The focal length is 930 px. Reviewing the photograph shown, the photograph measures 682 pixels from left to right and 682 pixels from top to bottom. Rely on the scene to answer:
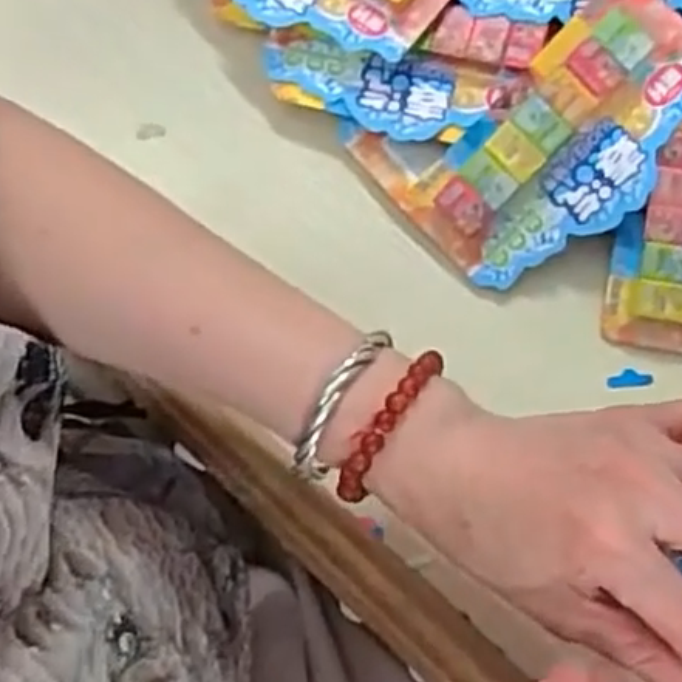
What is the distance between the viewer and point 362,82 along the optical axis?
44.1 cm

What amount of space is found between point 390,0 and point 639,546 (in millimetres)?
277

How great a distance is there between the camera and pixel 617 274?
40.8 cm

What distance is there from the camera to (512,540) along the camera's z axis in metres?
0.295

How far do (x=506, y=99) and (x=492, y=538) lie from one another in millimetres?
209

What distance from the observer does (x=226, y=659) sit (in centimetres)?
41.3

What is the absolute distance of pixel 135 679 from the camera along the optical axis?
0.354 m

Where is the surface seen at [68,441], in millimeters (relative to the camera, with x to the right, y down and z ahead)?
(-112, 42, 415)

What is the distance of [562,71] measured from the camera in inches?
15.72

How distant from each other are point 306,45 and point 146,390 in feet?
0.584

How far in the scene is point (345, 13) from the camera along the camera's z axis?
435mm

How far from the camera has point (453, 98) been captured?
0.427 meters

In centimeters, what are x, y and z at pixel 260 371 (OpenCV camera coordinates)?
(-2.7, 1.0, 33.2)

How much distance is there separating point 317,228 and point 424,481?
187 millimetres

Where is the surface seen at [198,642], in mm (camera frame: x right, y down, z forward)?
(-56, 123, 399)

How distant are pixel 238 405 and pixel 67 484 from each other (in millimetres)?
97

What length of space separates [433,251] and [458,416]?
0.416 ft

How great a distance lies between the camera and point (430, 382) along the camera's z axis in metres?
0.338
